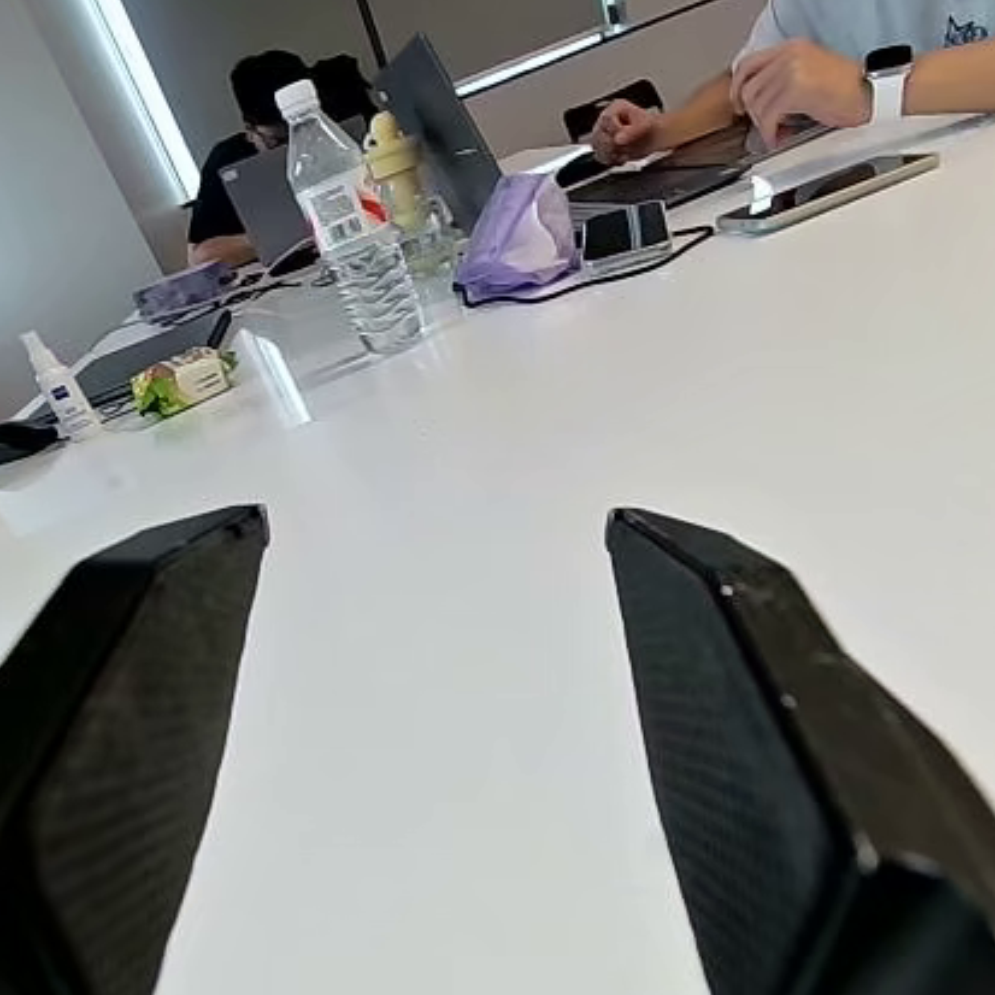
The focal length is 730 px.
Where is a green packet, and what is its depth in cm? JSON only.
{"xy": [184, 379], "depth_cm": 72.1}
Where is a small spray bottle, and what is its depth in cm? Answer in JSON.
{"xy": [59, 389], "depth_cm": 74.3}
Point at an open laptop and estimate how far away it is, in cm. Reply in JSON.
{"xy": [432, 107], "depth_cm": 81.6}
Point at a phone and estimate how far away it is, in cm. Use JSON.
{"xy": [837, 193], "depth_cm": 58.5}
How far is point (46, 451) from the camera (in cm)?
77.2
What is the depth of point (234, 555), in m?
0.092
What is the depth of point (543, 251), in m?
0.666
